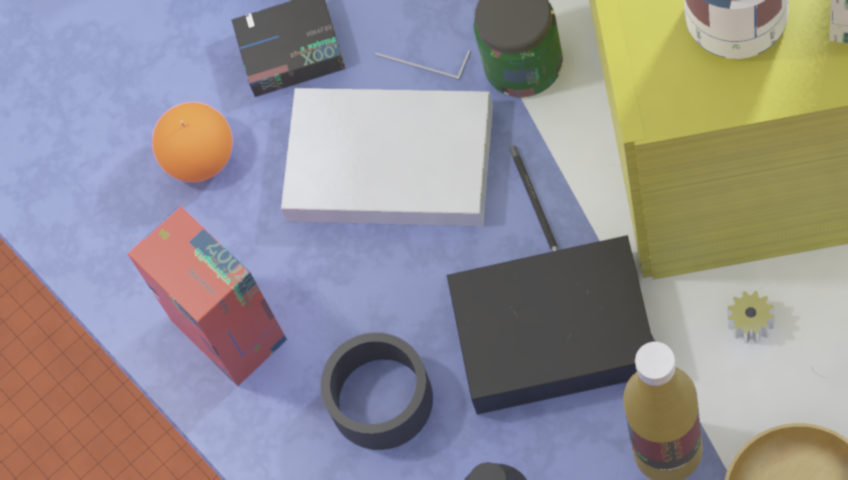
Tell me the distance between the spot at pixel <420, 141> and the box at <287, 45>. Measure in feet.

0.5 ft

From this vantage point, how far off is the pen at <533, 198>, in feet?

7.1 ft

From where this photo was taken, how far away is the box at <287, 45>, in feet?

7.4 ft

